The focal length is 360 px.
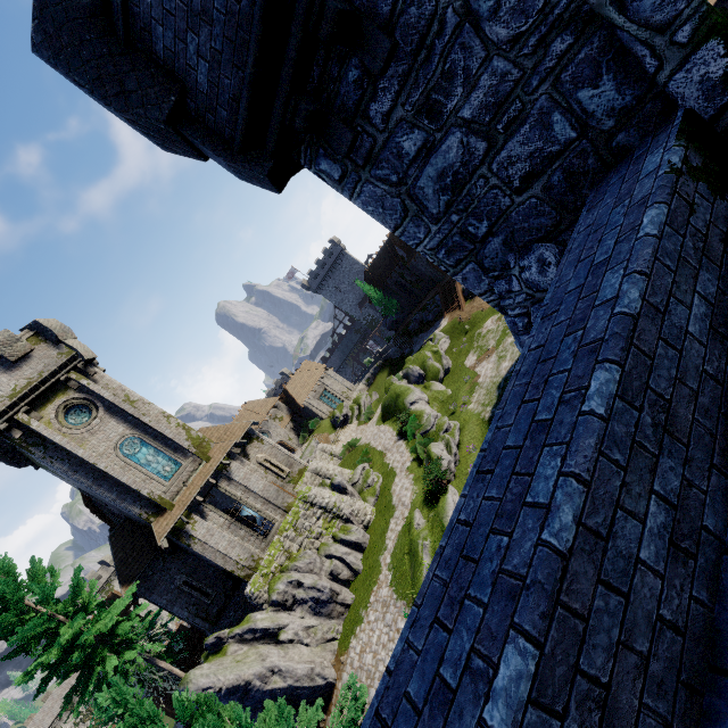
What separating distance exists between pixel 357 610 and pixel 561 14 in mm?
22994

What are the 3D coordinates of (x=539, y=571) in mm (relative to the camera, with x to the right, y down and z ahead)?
(827, 976, 1712)

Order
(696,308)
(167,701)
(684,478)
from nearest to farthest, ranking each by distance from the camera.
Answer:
(684,478) < (696,308) < (167,701)

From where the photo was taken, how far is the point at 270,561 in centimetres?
2241

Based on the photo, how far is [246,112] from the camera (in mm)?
4508

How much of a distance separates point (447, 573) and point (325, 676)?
21.3 metres

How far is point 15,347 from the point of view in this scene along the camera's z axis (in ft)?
70.4

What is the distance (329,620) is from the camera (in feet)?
66.1

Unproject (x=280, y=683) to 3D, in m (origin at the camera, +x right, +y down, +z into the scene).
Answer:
(-4.03, 15.39, 17.56)

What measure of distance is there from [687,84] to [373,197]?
11.0 ft

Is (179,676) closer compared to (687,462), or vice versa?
(687,462)

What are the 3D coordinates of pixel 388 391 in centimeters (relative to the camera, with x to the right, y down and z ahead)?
(244, 278, 3628)

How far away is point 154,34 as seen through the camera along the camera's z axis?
435cm

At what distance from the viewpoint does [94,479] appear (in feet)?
69.4

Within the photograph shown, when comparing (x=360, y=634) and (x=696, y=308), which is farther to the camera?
(x=360, y=634)

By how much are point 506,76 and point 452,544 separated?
14.5 ft

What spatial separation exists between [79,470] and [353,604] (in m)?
17.5

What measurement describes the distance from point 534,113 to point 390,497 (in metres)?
23.9

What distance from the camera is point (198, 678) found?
57.7ft

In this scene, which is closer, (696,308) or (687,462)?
(687,462)

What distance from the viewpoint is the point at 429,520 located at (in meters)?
19.3

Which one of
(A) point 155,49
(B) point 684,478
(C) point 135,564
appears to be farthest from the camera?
(C) point 135,564

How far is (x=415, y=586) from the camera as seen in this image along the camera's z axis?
637 inches
